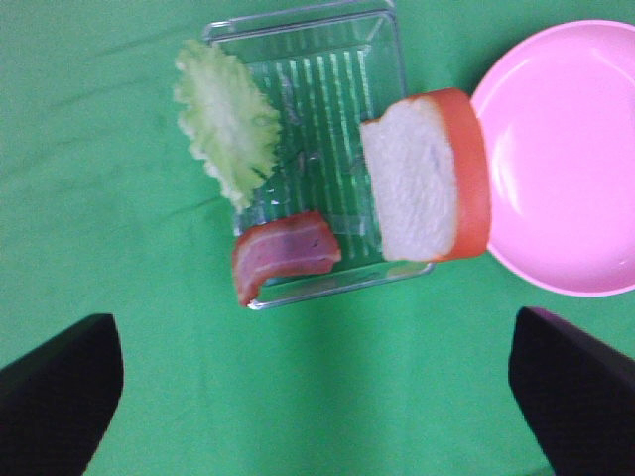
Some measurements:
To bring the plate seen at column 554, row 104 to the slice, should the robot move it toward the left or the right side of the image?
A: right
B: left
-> B
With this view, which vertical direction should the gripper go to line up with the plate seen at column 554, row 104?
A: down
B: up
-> B
